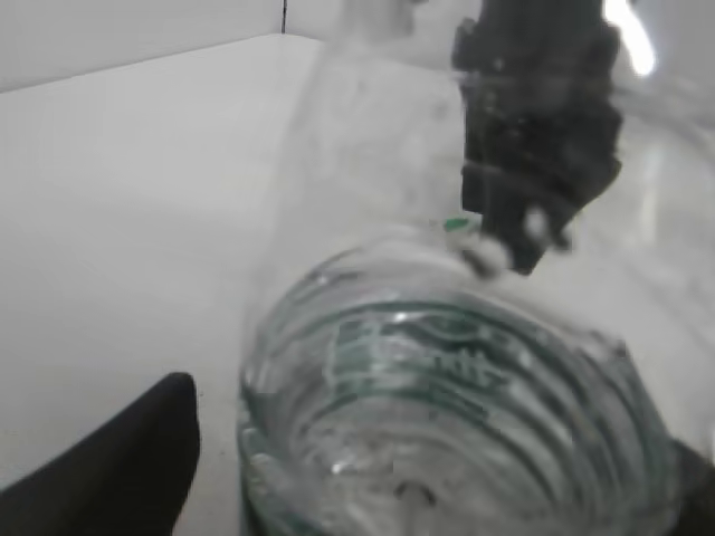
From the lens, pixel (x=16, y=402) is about 164 mm away.
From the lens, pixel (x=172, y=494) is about 106 mm away.
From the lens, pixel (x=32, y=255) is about 223 mm away.
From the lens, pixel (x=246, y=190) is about 314 mm away.
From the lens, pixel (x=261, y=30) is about 581 mm away.
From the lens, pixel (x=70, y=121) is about 328 mm away.
